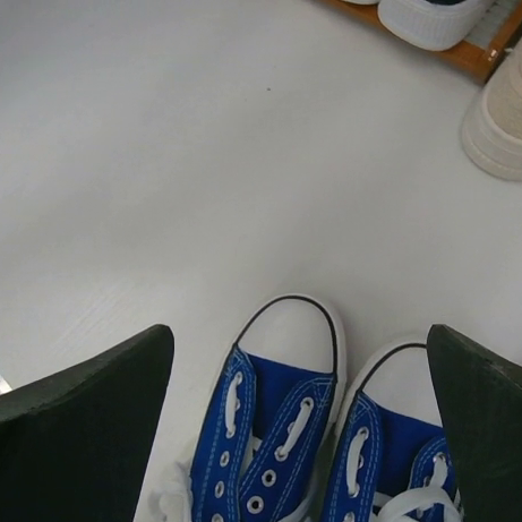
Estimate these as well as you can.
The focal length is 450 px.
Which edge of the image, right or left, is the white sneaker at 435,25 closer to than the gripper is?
Right.
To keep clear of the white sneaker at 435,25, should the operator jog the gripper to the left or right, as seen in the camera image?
Left.
